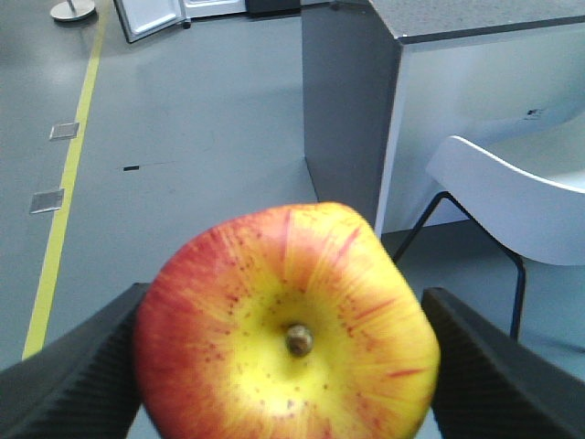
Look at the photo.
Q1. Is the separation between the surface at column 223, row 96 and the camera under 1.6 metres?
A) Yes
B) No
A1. B

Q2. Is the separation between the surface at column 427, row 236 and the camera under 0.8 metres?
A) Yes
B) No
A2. B

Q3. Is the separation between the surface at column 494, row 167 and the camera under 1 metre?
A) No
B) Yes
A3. B

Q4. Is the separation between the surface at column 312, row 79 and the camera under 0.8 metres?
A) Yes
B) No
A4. B

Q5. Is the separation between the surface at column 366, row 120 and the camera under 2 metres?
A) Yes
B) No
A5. A

